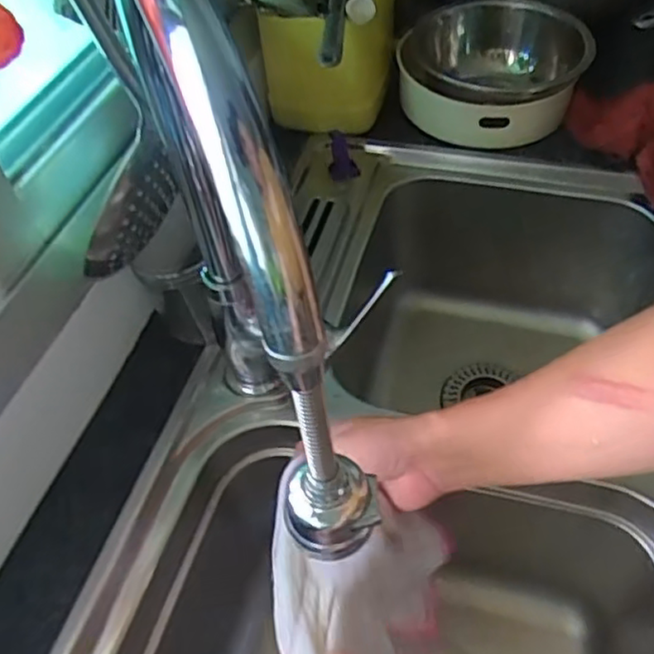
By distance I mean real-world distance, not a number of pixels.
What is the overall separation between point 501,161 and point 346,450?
410 millimetres

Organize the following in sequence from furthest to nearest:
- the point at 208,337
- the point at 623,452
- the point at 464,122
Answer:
the point at 464,122, the point at 208,337, the point at 623,452

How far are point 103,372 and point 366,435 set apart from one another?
24.0 centimetres

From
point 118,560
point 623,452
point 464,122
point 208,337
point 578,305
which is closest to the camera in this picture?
point 623,452

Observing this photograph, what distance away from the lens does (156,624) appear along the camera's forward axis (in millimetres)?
493

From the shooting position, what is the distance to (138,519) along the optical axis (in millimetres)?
498

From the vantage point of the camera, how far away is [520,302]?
0.816 meters

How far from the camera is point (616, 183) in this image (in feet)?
2.204

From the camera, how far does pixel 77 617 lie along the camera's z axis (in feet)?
1.490

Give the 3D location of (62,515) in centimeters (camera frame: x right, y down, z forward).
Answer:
(-19.8, 14.2, 51.9)

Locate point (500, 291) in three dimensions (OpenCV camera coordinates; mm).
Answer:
(222, -45, 812)

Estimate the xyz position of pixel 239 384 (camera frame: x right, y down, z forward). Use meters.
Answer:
(-0.070, 0.047, 0.554)

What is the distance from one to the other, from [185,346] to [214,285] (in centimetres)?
13.9

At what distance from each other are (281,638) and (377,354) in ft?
1.408

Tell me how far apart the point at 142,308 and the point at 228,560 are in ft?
0.819

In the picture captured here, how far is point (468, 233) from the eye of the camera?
0.757 m

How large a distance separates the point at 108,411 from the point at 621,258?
0.555 metres

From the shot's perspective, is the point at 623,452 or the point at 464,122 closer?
the point at 623,452

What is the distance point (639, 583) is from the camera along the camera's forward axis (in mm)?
519

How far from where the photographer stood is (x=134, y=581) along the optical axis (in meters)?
0.489

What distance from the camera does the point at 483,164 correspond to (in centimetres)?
71.0
